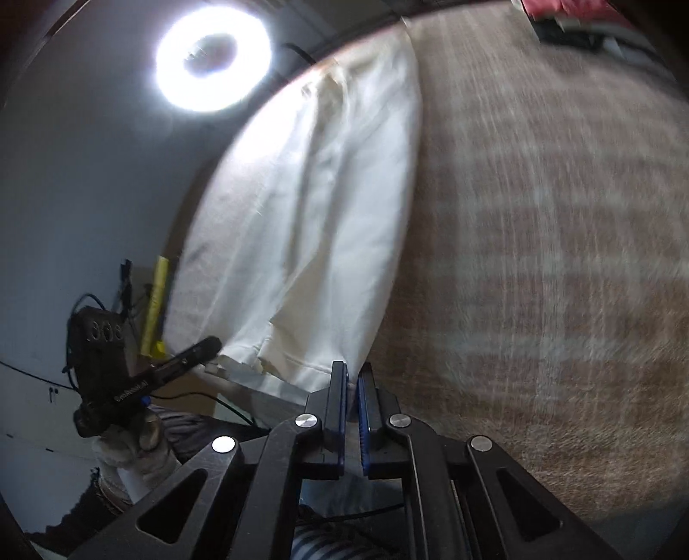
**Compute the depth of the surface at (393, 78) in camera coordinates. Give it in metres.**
Maybe 0.194 metres.

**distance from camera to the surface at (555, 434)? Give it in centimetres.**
It's about 7.3 centimetres away.

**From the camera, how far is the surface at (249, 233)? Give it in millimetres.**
It's 269 millimetres away.

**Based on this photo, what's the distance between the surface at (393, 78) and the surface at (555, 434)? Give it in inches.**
12.0 inches

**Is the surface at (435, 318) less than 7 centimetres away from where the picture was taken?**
No

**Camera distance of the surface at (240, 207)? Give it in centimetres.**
It's 33.1 centimetres away.

